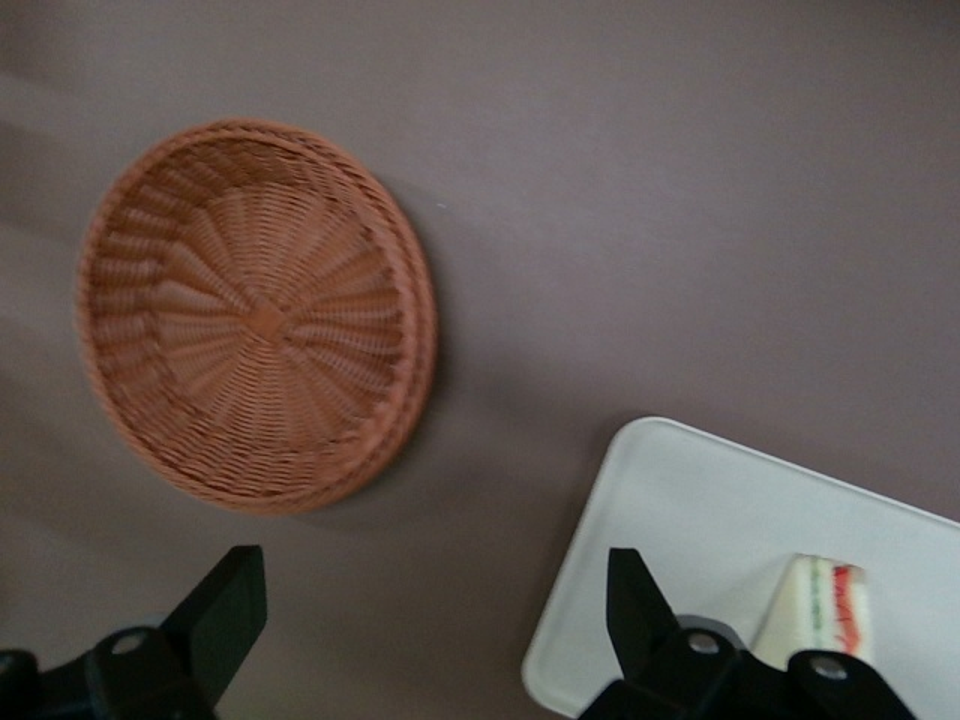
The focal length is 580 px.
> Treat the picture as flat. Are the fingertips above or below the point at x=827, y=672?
above
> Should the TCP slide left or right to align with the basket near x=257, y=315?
left
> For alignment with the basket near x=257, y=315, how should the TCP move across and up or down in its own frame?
17.0 cm left, then 4.2 cm up
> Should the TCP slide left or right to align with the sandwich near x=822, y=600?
right
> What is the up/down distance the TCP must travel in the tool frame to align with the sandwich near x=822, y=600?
16.8 cm down
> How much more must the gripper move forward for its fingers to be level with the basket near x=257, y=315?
about 32.0 cm
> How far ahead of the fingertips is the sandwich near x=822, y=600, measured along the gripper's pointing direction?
about 24.9 cm
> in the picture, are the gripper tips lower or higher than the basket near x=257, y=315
lower
